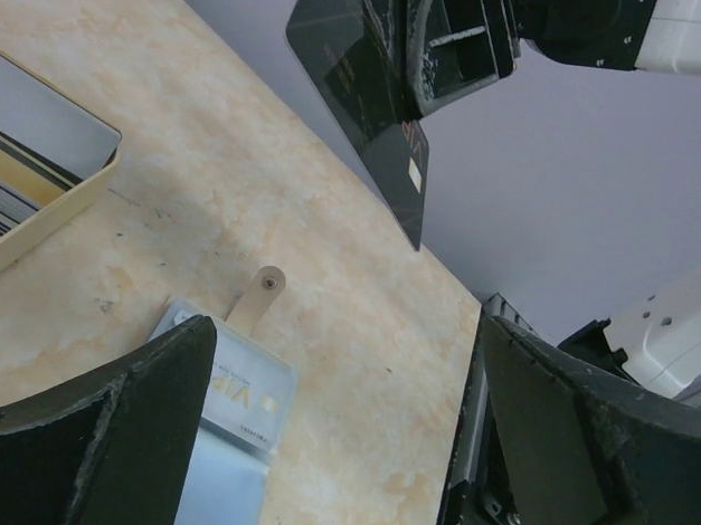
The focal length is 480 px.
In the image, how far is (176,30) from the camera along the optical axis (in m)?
0.586

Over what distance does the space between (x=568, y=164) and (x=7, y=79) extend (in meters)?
0.625

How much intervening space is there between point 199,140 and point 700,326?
451 mm

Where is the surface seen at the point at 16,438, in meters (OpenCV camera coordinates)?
(-0.042, 0.022, 0.059)

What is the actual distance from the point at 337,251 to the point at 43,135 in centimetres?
28.8

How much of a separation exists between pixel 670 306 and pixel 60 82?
515 mm

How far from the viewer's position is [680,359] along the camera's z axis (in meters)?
0.365

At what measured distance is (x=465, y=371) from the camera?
534 millimetres

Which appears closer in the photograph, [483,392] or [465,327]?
[483,392]

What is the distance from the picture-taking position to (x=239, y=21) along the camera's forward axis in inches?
28.66

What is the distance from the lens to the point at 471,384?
20.49 inches

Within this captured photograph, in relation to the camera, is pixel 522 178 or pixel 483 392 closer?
pixel 483 392

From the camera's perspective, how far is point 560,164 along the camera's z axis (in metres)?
0.659

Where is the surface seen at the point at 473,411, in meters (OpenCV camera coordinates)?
(0.123, 0.149, 0.482)

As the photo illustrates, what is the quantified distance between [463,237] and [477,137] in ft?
0.494

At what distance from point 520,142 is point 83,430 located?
0.680 m

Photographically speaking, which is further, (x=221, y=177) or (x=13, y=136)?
(x=221, y=177)

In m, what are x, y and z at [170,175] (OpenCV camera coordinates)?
(-0.151, -0.073, 0.403)

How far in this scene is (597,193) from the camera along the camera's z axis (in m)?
0.659

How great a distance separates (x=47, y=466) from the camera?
65mm

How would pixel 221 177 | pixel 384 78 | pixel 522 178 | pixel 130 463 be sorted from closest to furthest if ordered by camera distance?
1. pixel 130 463
2. pixel 384 78
3. pixel 221 177
4. pixel 522 178

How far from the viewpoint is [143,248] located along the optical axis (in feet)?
1.090

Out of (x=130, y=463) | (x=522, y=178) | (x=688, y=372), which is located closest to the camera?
(x=130, y=463)
